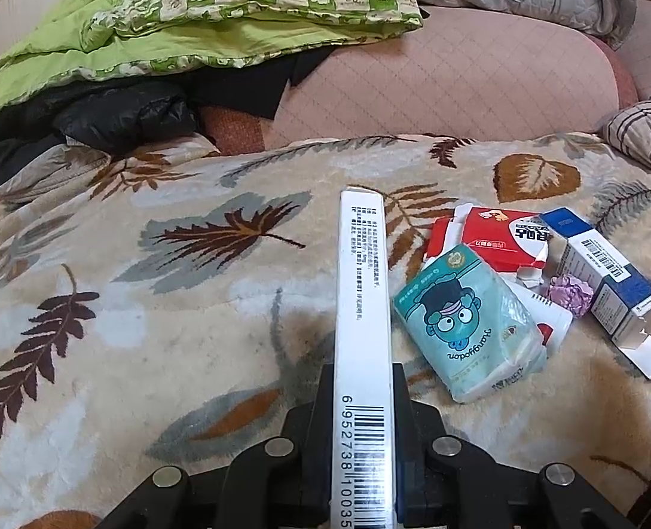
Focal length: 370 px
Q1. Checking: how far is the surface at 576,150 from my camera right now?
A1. It's roughly 422 mm from the lens.

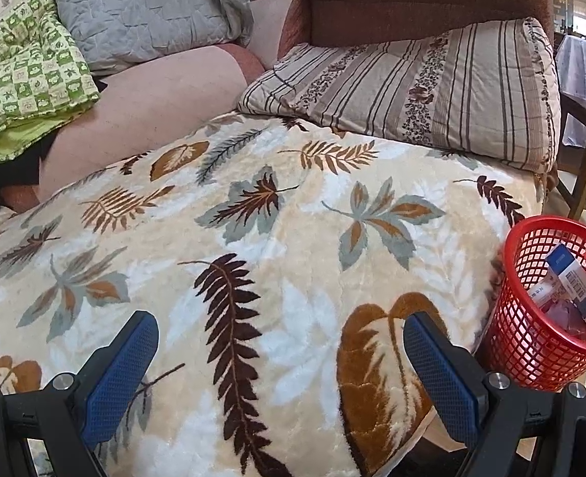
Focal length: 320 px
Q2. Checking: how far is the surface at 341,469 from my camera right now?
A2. It's roughly 167 mm from the lens.

